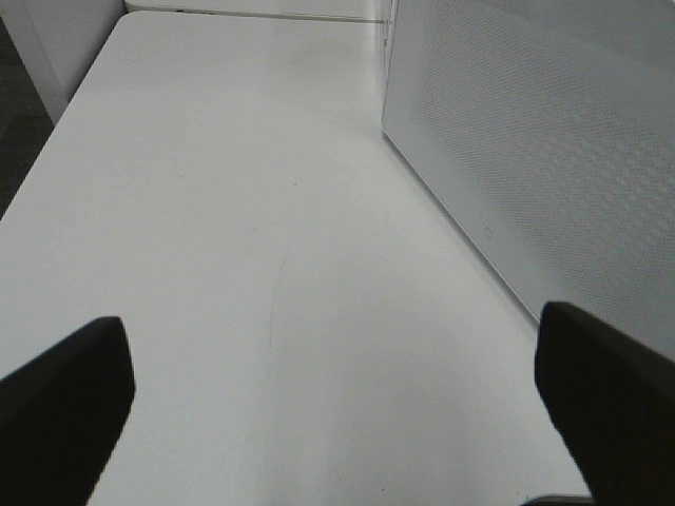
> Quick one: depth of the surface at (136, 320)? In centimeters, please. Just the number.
39.8
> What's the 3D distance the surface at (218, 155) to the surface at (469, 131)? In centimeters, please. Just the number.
25.1
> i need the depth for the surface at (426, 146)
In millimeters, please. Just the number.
478
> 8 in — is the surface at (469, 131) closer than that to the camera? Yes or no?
No
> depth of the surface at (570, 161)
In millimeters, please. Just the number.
324
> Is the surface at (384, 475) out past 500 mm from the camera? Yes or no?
No
